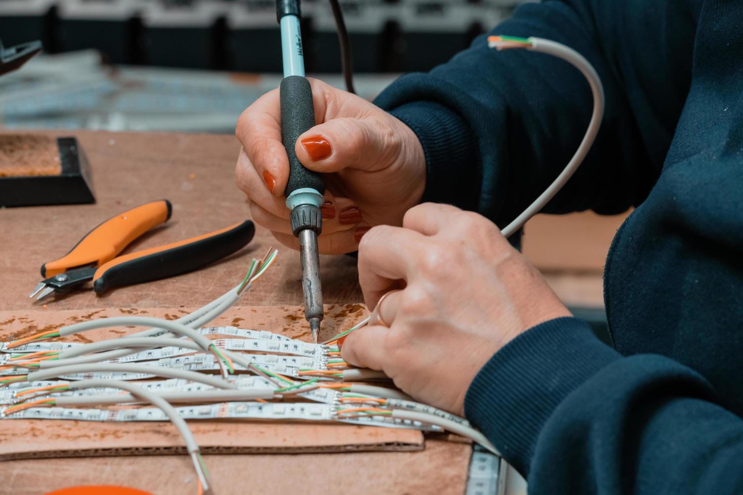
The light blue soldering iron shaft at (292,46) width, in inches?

0.5in

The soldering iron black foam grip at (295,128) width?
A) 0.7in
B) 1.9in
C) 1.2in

A

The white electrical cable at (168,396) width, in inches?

0.2in

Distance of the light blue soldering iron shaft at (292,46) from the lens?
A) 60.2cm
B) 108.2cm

A

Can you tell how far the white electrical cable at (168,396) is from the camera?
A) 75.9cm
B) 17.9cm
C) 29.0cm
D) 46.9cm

D

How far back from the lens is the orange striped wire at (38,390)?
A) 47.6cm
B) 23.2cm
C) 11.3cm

A

